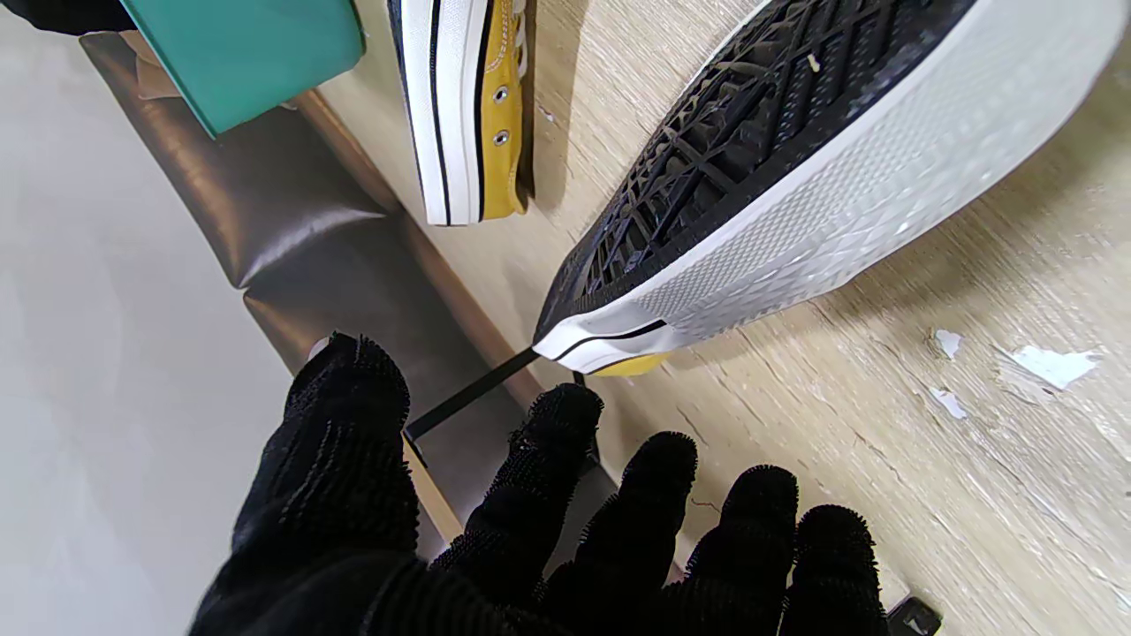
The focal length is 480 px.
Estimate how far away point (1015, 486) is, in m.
0.150
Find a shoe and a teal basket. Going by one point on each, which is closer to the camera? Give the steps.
Shoe: pixel (457, 36), depth ~ 19.9 cm
Teal basket: pixel (249, 51), depth ~ 36.3 cm
Comparison: 19.9 < 36.3
Closer to the camera: shoe
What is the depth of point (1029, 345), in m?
0.126
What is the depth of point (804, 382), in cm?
20.1
